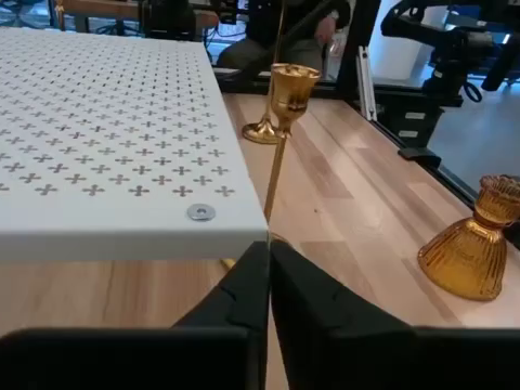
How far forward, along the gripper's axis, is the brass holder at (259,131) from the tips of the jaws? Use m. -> 0.448
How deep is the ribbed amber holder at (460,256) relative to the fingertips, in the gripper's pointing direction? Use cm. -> 17.4
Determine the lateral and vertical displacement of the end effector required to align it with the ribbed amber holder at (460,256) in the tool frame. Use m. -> 0.185 to the right and 0.096 down
